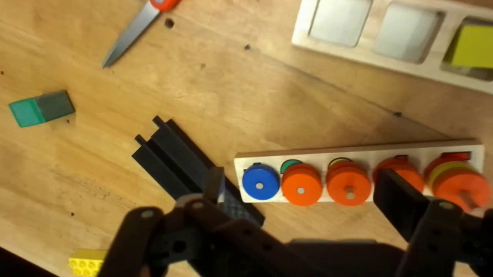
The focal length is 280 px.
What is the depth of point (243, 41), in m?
0.251
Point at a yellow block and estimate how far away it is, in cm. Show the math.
Location: (473, 54)
Opposite edges: (471, 66), (474, 25)
Apparent size = sqrt((474 - 471)^2 + (66 - 25)^2) = 41 px
Real size: about 2.8 cm
Depth = focal length * real size / apparent size = 280 * 2.8 / 41 = 19.1 cm
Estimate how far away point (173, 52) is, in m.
0.270
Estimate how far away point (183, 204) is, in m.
0.116
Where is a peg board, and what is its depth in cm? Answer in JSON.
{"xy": [421, 152], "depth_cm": 23.8}
